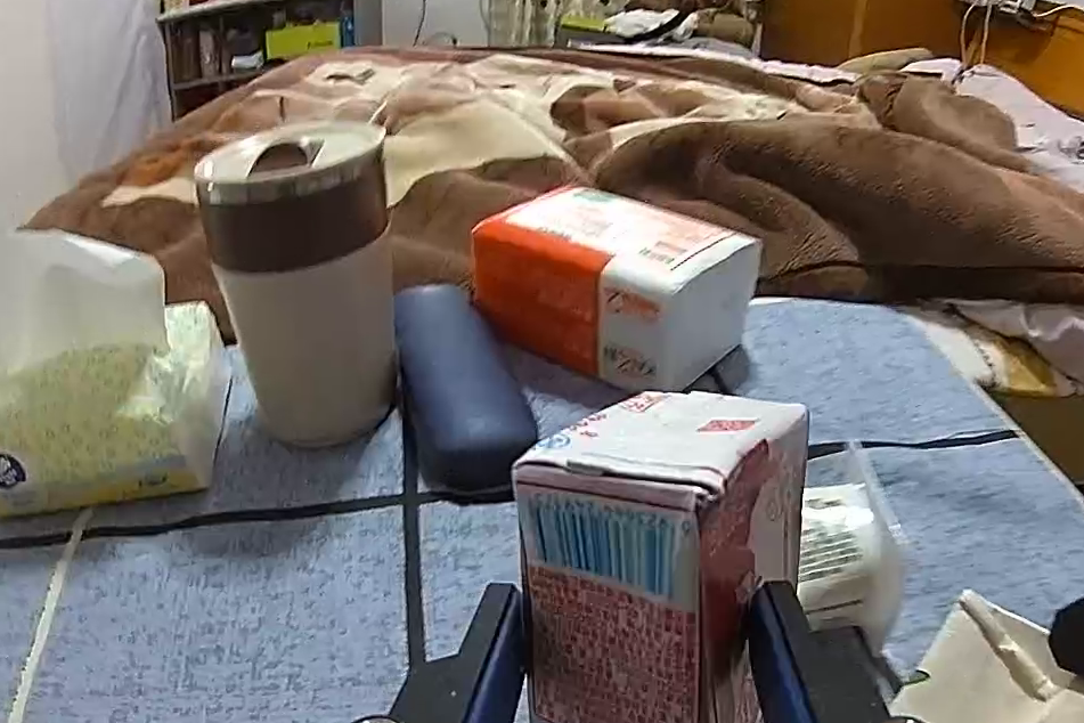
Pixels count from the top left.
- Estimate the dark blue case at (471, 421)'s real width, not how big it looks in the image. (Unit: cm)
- 5.1 cm.
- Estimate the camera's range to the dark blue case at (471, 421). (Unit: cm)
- 29.6 cm.
